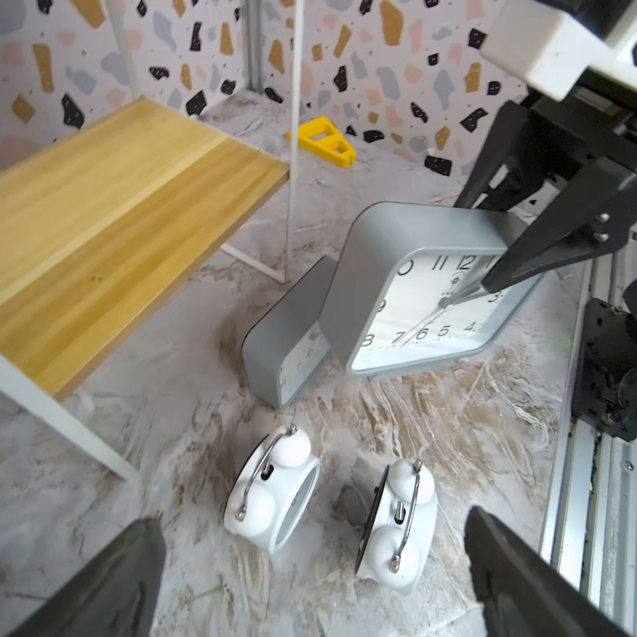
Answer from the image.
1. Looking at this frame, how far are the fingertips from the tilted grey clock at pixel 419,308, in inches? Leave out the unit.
6.7
